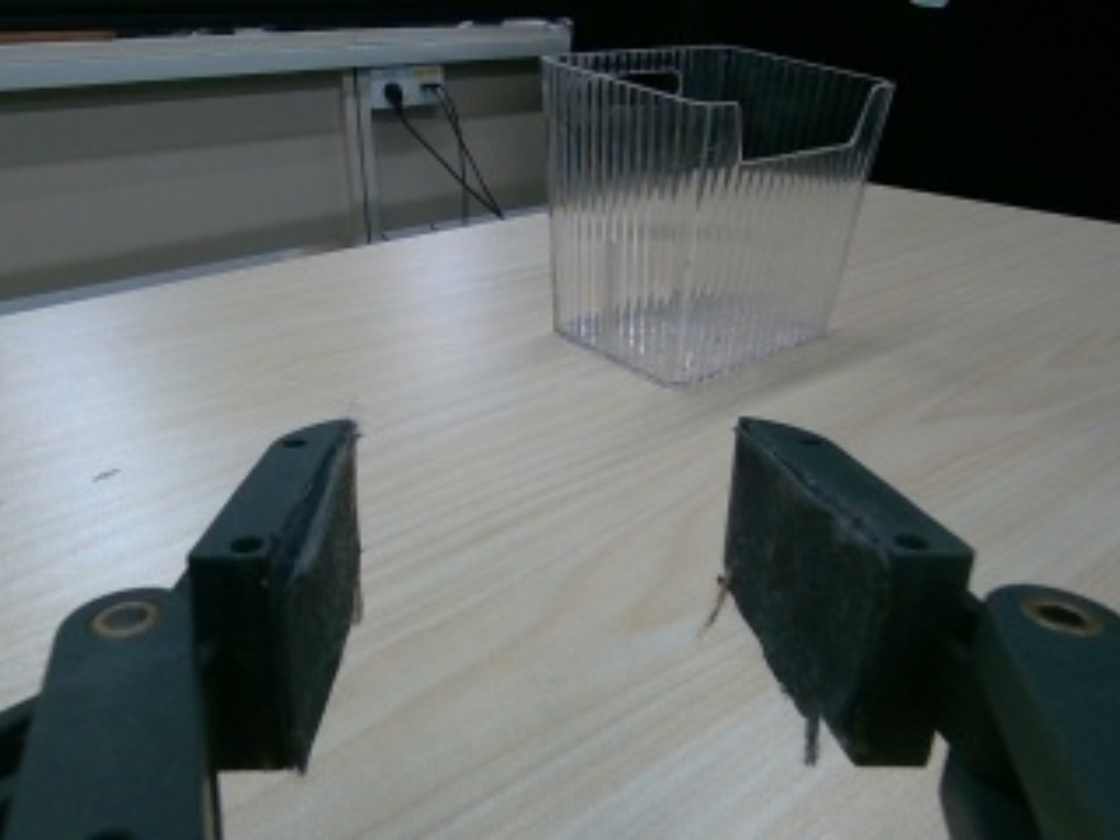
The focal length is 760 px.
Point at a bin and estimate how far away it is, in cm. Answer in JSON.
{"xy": [705, 211], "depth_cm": 26.0}
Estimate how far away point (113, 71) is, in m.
1.279
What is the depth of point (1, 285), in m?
1.364
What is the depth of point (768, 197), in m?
0.275
